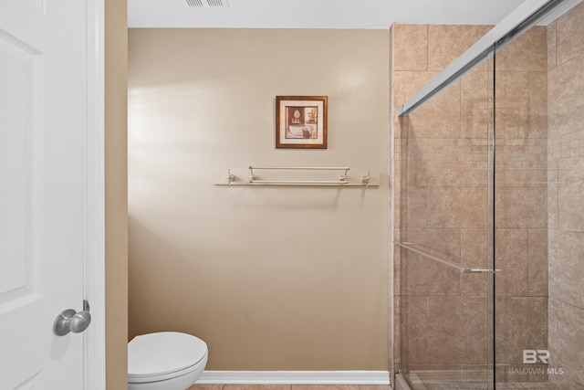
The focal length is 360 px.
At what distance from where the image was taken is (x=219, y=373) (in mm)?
2289

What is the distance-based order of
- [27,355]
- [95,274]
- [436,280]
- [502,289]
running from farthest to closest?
1. [436,280]
2. [502,289]
3. [95,274]
4. [27,355]

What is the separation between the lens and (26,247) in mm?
766

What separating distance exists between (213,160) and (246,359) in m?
1.30

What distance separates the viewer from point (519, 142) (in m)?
1.13

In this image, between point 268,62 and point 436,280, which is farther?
point 268,62

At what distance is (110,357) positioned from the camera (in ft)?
3.44

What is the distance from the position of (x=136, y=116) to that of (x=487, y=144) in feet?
6.63

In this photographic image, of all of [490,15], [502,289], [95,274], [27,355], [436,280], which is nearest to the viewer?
[27,355]

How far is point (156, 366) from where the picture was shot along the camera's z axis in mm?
1670

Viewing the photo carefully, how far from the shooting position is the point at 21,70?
75 centimetres

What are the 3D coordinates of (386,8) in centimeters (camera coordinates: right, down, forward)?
(55, -108, 207)

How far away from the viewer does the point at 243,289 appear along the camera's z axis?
2307 millimetres

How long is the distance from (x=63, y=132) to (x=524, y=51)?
4.37 ft

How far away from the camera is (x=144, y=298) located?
2.31 metres

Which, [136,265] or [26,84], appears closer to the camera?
[26,84]

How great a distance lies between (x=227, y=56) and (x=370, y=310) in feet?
6.16

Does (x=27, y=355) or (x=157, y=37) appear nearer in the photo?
(x=27, y=355)

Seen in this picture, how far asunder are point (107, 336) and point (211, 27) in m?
1.95

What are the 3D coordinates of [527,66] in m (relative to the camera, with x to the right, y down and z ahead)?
(0.72, -0.39, 1.09)

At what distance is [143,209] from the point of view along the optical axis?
232 centimetres

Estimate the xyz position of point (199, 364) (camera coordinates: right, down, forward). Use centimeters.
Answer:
(-45, 83, 174)

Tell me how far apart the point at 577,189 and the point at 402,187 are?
1283 mm
